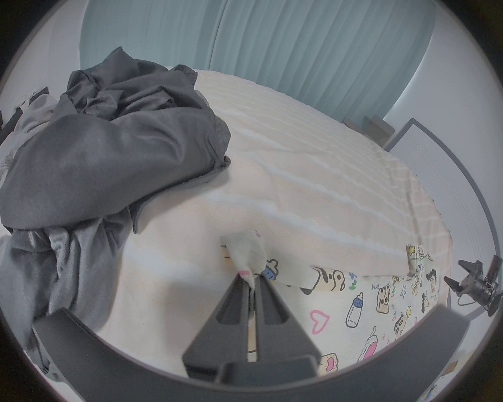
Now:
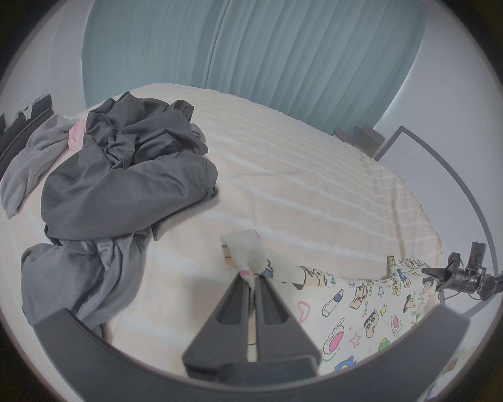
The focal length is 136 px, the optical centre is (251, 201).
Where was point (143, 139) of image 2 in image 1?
[132, 98]
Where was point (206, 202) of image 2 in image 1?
[213, 178]
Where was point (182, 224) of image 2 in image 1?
[176, 208]
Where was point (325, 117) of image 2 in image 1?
[334, 104]
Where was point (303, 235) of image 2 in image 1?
[336, 226]
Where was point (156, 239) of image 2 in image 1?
[136, 230]
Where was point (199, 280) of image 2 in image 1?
[203, 295]
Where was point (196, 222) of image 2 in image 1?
[197, 206]
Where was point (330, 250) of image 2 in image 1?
[364, 244]
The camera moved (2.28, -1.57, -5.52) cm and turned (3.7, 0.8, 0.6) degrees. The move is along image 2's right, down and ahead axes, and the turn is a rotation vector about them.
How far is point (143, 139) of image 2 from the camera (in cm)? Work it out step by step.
In image 1: (132, 98)
Lens distortion: too large to triangulate
Depth by eye ~ 15.2 cm
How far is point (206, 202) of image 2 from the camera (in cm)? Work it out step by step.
In image 1: (213, 178)
Lens distortion: small
Without the rotation = (213, 178) rotated by (-3.7, -0.8, -0.6) degrees = (211, 187)
Disparity in y = 187 - 202 = -15 px
Pixels from centre = 187 - 201 = -14 px
Depth = (focal length * move down - pixels from centre * move ahead) / disparity = (136 * (-1.57) - (-14) * (-5.52)) / (-15) = (-213.52 - 77.28) / (-15) = -290.8 / (-15) = 19.4 cm
